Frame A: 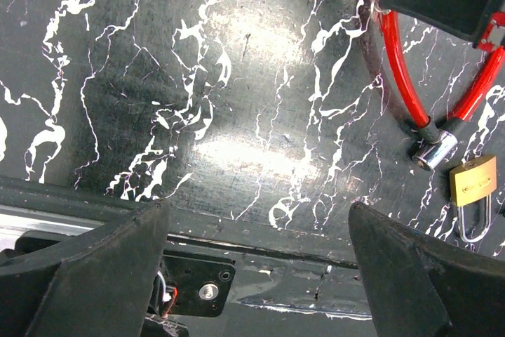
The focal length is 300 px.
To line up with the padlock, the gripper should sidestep right.
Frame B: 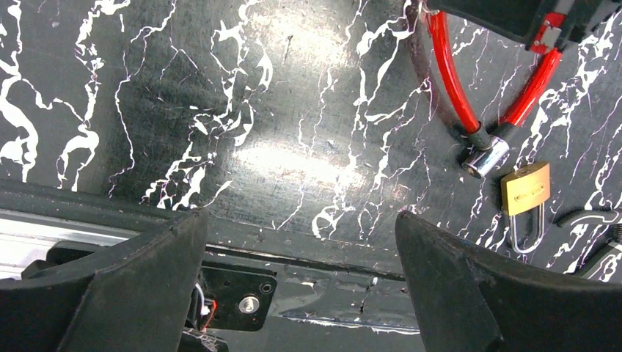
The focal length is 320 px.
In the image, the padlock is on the right.
